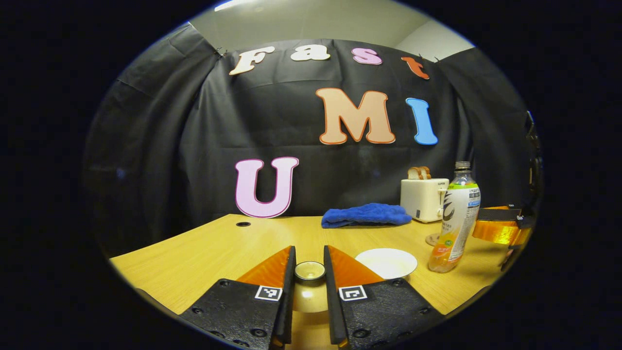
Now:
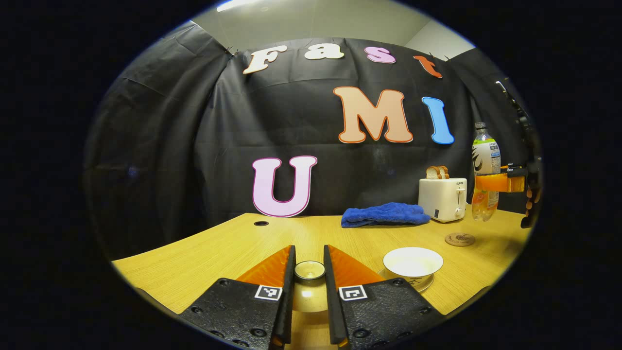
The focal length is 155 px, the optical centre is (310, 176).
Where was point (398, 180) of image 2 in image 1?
[380, 180]
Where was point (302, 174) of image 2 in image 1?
[283, 175]
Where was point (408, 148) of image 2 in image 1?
[390, 149]
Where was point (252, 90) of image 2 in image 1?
[237, 91]
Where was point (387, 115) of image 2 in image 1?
[369, 116]
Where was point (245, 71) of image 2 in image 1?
[231, 72]
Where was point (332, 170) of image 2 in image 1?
[314, 171]
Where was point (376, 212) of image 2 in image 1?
[356, 213]
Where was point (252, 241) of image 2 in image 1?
[234, 242]
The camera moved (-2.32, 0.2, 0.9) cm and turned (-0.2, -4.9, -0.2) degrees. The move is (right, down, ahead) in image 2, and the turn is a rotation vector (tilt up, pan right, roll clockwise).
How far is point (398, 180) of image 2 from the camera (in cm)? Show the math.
Match in image 1: (380, 180)
Lens distortion: too large to triangulate
Depth ~ 63.7 cm
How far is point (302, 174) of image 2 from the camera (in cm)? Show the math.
Match in image 1: (283, 175)
Lens distortion: small
Without the rotation = (283, 175) rotated by (0.2, 4.9, 0.2) degrees = (296, 174)
Disparity in x = 296 - 302 = -6 px, too small to triangulate
Depth ~ 67.2 cm
